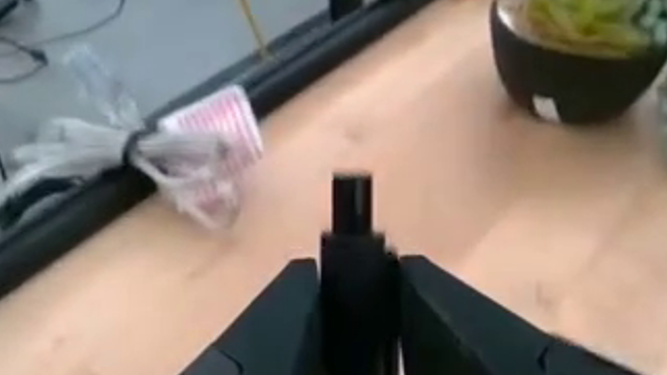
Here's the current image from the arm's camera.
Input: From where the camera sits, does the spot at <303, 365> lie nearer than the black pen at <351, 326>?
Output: Yes.
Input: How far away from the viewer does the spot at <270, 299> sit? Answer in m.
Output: Roughly 0.089m.
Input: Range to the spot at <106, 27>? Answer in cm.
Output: Roughly 238.2cm.
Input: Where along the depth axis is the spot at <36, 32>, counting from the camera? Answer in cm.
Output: Roughly 240.0cm.
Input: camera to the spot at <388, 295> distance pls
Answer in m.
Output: Roughly 0.107m.
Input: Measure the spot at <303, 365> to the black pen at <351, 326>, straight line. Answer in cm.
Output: Roughly 2.9cm.
